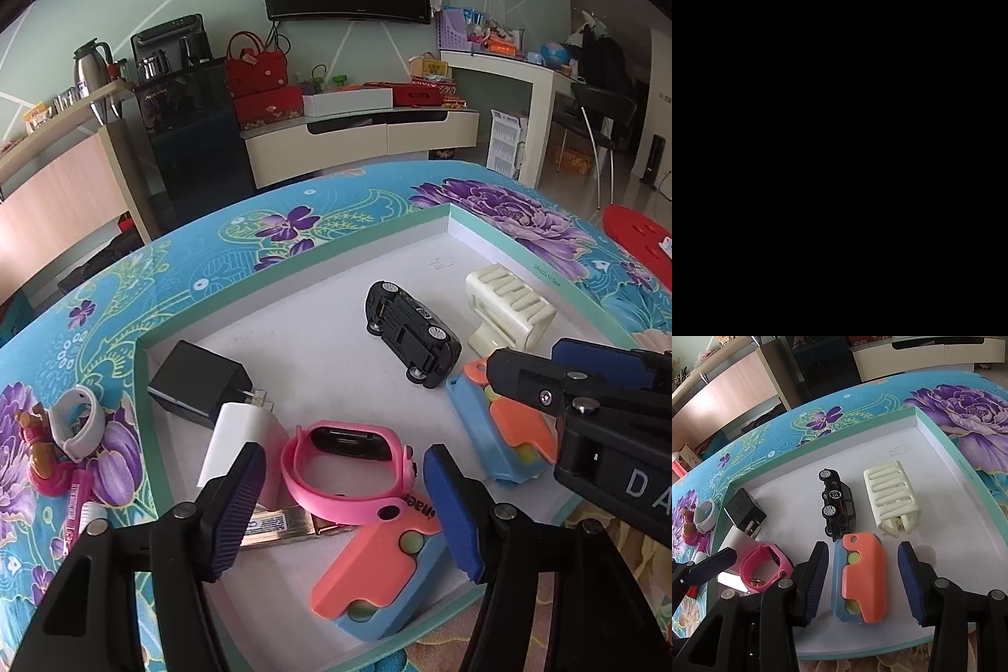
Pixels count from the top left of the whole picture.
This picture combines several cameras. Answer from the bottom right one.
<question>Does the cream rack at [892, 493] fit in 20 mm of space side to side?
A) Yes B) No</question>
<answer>B</answer>
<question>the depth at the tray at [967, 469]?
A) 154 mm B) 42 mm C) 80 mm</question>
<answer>A</answer>
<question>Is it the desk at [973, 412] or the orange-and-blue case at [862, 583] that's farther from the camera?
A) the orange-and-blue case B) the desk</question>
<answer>B</answer>
